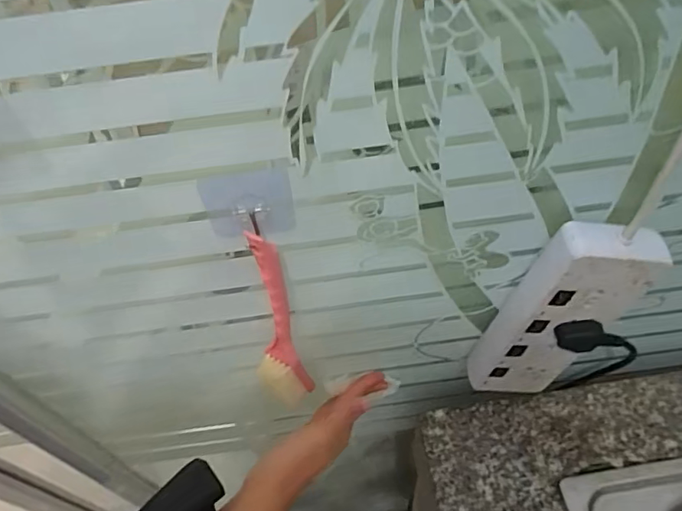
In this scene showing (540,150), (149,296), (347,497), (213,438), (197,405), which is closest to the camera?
(540,150)

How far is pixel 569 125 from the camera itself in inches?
12.13

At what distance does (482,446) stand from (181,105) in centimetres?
41.7

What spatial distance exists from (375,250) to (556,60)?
17.2cm

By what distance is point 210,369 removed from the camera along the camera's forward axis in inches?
19.71

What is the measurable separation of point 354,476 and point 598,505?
808 mm

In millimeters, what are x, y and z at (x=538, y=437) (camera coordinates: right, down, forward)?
(193, 179, 506)

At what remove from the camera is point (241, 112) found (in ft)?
0.906

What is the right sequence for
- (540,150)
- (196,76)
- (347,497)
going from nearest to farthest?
(196,76) → (540,150) → (347,497)

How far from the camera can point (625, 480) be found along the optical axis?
0.473 meters

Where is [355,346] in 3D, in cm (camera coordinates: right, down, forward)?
(1.4, 8.8, 49.5)

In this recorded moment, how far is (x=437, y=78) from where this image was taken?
10.75 inches

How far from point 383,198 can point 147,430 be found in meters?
0.439

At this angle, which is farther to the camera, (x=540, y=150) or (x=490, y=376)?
(x=490, y=376)

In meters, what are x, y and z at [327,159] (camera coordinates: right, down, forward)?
(-0.008, -0.057, 0.309)

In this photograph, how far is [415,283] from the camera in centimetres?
42.3

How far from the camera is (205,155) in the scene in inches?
11.67

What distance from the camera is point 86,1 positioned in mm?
222

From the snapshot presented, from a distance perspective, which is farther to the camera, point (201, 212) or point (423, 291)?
point (423, 291)

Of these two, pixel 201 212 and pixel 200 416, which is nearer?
pixel 201 212

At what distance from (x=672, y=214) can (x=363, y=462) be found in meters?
1.017

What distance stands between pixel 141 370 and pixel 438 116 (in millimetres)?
362

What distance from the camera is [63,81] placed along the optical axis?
249 mm
